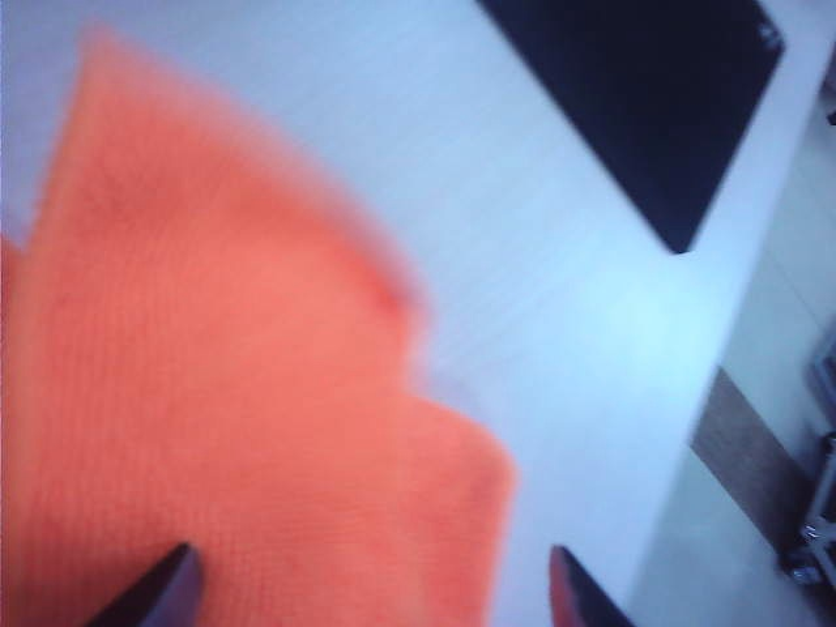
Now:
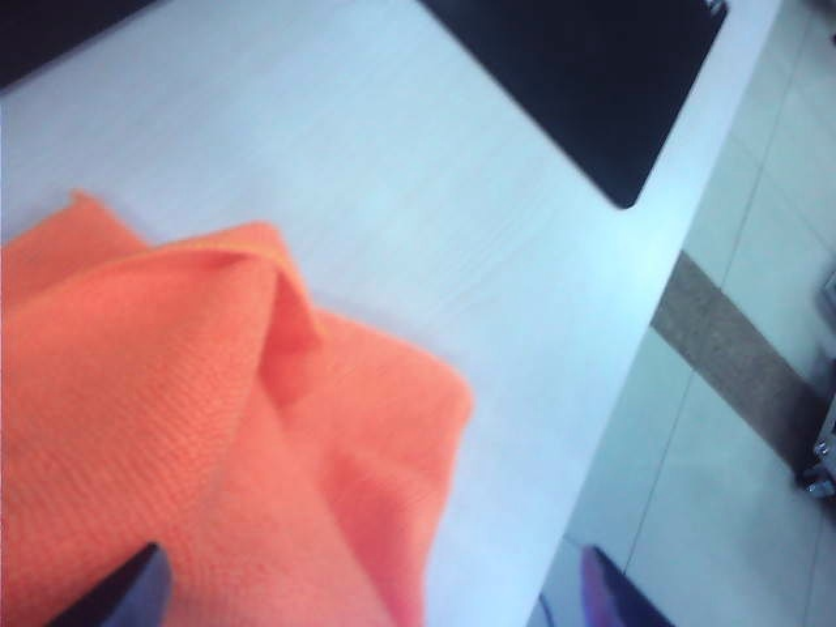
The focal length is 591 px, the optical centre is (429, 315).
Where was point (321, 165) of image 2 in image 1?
[310, 148]
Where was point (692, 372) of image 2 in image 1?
hidden
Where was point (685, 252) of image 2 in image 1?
hidden
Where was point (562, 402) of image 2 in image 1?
[599, 498]
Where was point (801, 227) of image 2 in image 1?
[794, 300]
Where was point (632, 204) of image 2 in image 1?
[684, 250]
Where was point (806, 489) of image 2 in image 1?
[790, 574]
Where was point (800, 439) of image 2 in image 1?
[786, 520]
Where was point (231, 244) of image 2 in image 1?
moved
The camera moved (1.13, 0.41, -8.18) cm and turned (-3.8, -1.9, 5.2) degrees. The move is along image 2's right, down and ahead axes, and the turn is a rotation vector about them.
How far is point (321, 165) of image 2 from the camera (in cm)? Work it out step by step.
In image 1: (310, 148)
Lens distortion: small
Corrected for the turn = (310, 148) rotated by (3.8, 1.9, -5.2) degrees = (311, 117)
Parallax in y = 117 − 165 = -48 px
Pixels from centre = 117 − 315 = -198 px
Depth = (focal length × move down − pixels from centre × move ahead) / parallax = (591 × 0.41 − (-198) × (-8.18)) / (-48) = (242.31 − 1619.64) / (-48) = -1377.33 / (-48) = 28.7 cm
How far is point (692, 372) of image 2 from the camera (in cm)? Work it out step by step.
In image 1: hidden, so can't triangulate
Estimated depth ≈ 157.2 cm
